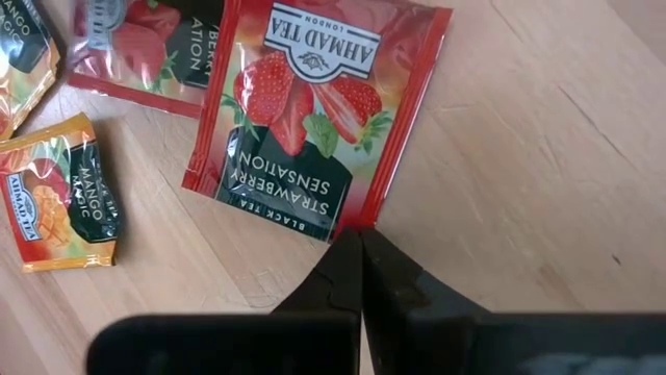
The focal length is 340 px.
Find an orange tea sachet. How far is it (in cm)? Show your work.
Pixel: (58, 199)
Endpoints: (40, 131), (78, 267)
Span in pixels = sqrt((78 - 40)^2 + (267 - 131)^2) = 141 px
True span: about 6.2 cm
Depth = focal length * true span / span in pixels = 340 * 6.2 / 141 = 15.0 cm
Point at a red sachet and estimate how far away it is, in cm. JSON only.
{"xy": [325, 61], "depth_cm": 10.3}
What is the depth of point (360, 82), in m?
0.100
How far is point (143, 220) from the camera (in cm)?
13.6
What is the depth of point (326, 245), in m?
0.111
